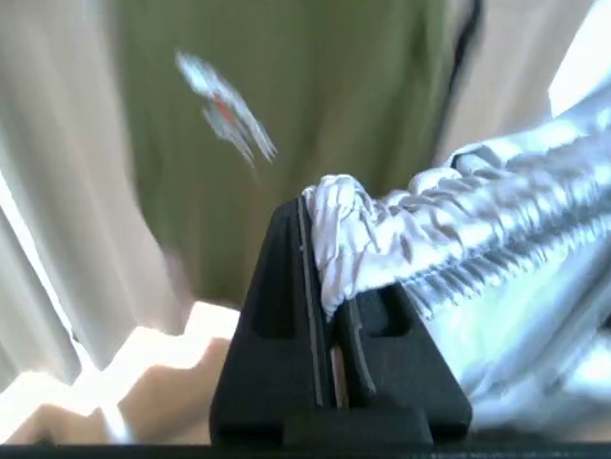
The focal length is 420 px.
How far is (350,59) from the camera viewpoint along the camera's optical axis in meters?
0.68

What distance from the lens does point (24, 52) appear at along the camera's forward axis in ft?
1.51

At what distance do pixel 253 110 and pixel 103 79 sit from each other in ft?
0.75

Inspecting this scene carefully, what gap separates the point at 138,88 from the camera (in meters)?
0.55

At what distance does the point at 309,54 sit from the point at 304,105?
3.33 inches

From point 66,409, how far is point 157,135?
648 millimetres

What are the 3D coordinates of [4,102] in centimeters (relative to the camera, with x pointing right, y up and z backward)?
(-36.5, 15.4, -47.8)

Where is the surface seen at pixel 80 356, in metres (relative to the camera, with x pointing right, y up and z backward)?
(-0.442, -0.249, -0.784)

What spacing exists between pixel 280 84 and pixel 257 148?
0.369 ft

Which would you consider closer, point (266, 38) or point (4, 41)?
point (4, 41)

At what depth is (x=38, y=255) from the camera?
614 mm

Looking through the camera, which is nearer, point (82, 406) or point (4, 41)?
point (4, 41)

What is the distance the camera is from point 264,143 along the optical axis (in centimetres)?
71.0

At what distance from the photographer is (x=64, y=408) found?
33.72 inches

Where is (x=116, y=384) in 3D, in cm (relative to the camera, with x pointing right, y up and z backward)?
(-41.6, -34.0, -88.1)

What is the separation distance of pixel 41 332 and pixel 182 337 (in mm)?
313

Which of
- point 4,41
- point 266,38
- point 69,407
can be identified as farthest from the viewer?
point 69,407

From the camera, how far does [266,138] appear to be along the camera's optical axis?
27.77 inches

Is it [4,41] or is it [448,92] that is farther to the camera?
[448,92]

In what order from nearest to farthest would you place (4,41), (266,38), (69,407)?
1. (4,41)
2. (266,38)
3. (69,407)

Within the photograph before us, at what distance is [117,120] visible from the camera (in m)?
0.56

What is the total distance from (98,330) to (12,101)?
45.8cm

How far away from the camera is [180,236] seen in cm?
74.1
